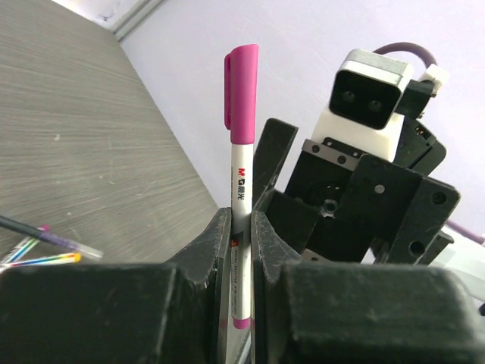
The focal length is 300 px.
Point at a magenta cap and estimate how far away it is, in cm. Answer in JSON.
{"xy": [241, 61], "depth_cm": 12.3}
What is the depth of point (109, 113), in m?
0.51
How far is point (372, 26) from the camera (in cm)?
61.1
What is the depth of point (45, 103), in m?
0.39
